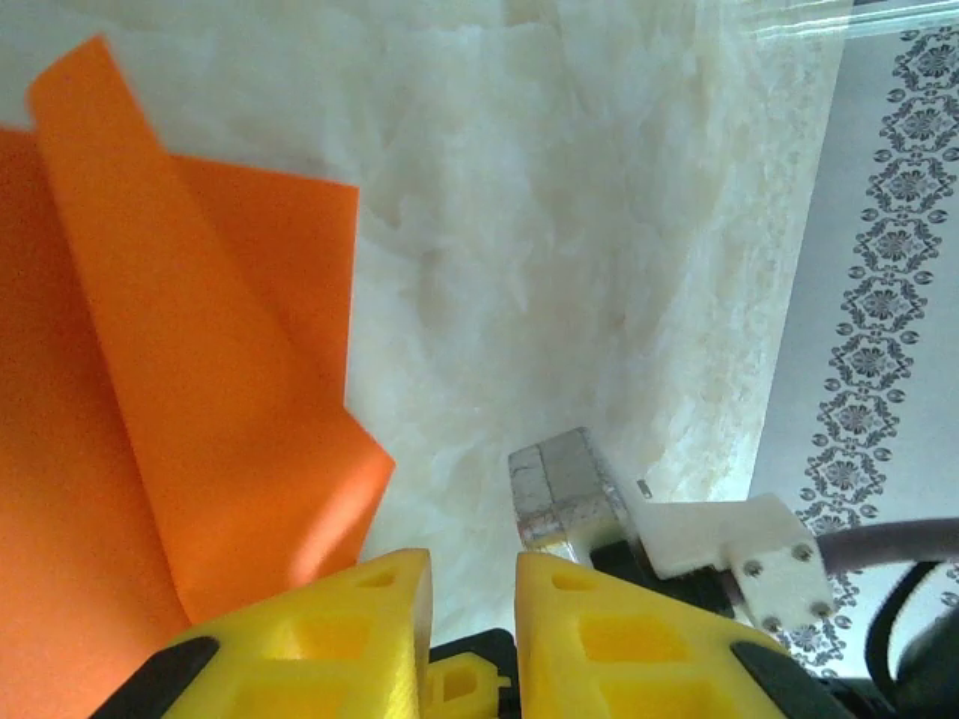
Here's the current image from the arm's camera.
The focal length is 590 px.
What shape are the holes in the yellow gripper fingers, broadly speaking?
The larger openings are roughly four-sided with rounded corners.
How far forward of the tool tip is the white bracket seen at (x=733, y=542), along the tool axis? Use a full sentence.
The axial distance from the jaws to the white bracket seen at (x=733, y=542) is 0.6in.
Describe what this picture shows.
A yellow two-fingered gripper is over a pale marbled surface with a folded orange sheet on the left, a white part with a metal end and a cable on the right, and a patterned border along the right side.
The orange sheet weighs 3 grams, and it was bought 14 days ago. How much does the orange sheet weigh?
The orange sheet weighs 3 grams.
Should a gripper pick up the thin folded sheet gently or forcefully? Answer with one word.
Gently
